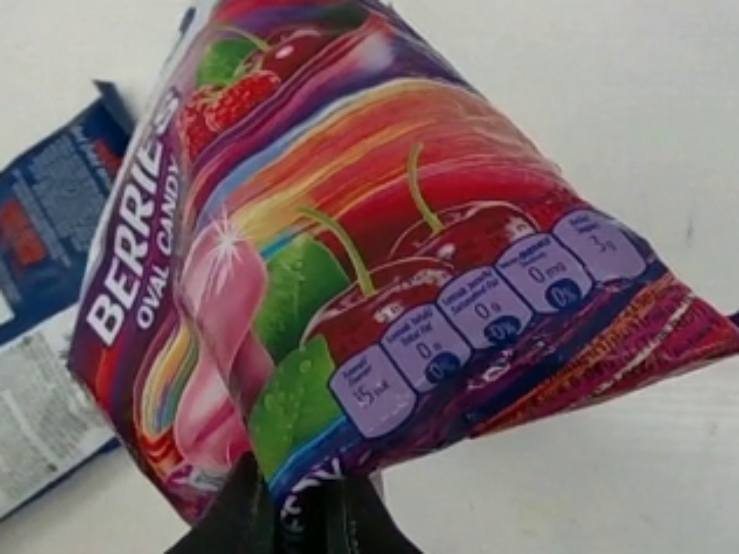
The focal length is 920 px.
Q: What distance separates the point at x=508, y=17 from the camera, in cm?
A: The point at x=508, y=17 sits about 35.6 cm away.
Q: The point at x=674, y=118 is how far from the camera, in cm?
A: Somewhere near 33.7 cm.
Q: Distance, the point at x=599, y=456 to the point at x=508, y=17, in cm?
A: About 16.5 cm, straight-line.
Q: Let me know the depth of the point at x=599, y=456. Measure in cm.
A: About 32.2 cm.
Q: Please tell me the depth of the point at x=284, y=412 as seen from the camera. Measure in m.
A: Approximately 0.119 m.
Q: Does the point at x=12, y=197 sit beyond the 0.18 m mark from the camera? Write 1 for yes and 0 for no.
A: 1
